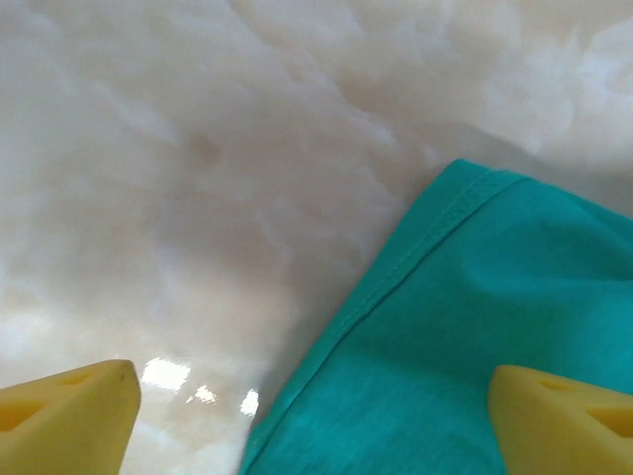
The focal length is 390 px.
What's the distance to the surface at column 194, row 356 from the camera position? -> 12.6 centimeters
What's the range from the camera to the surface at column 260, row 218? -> 12.2 centimeters
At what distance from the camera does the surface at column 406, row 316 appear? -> 12.2 centimeters
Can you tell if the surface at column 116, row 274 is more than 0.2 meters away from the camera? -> No
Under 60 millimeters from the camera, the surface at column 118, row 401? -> No
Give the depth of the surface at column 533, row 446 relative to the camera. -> 7.7 centimeters
